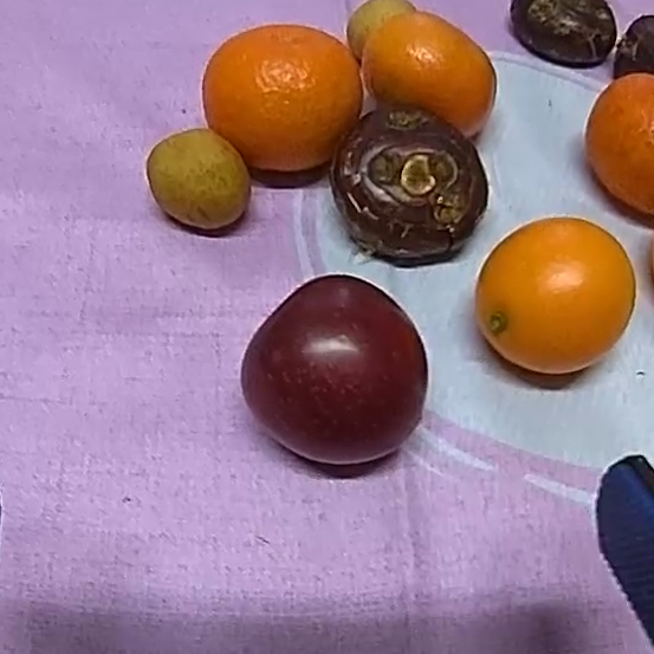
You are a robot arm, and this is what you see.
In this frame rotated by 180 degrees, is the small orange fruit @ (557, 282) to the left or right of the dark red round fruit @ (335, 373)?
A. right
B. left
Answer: B
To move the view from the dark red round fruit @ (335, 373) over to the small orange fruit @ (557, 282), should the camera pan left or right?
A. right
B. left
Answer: A
